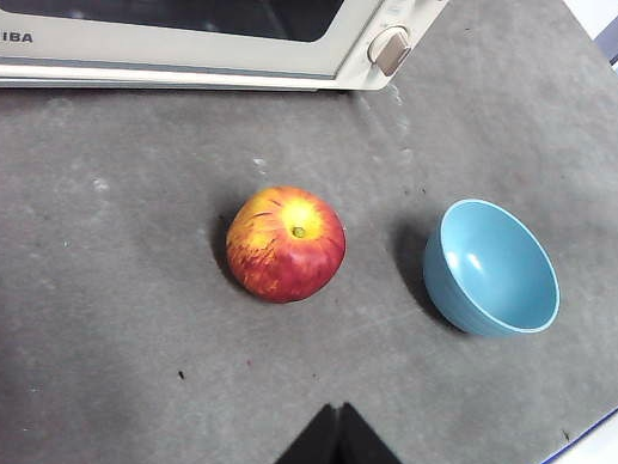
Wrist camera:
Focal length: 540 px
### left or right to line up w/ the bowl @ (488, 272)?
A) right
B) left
A

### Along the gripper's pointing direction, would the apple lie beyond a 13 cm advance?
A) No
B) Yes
B

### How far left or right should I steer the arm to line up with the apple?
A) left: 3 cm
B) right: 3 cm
A

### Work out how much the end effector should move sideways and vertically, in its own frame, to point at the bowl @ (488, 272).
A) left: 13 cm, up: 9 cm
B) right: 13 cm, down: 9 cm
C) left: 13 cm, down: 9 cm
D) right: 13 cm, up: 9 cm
B

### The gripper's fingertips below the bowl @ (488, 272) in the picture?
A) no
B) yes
B

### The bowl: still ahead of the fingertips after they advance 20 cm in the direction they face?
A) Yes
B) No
A

